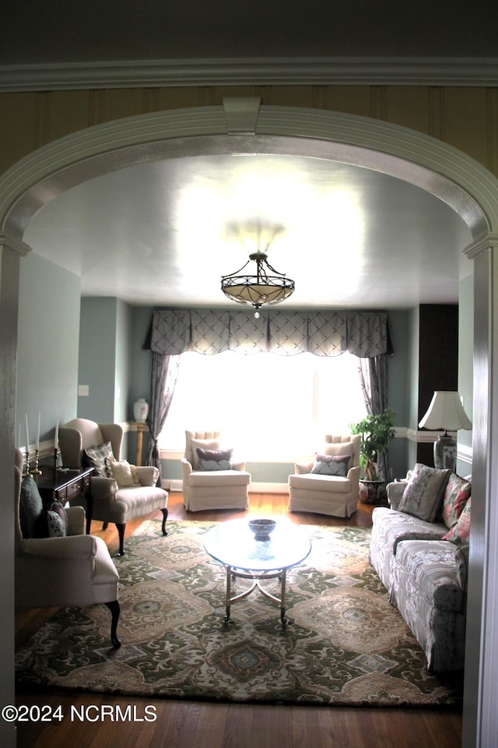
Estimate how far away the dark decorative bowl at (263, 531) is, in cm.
379.7
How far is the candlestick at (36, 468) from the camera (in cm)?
385.2
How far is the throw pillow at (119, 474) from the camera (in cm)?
518.8
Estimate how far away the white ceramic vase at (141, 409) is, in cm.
718.0
